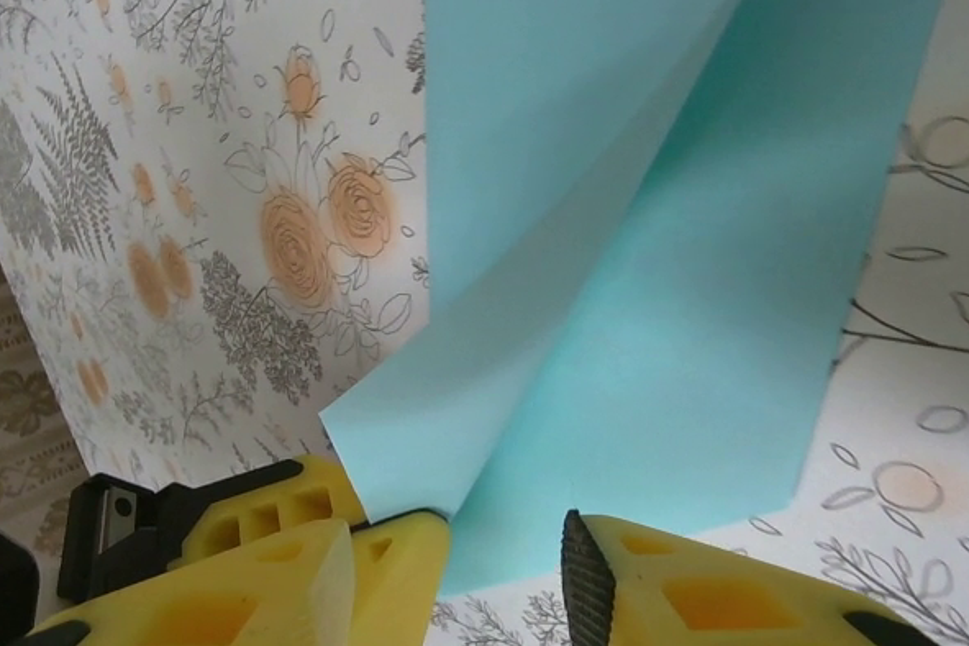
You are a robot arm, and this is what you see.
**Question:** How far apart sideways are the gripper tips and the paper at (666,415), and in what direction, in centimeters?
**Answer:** 4.3 centimeters right or so.

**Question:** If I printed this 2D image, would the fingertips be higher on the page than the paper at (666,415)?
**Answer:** No.

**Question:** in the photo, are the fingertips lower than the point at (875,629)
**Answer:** No.

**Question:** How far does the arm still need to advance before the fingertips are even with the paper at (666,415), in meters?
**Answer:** 0.039 meters from the fingertips.

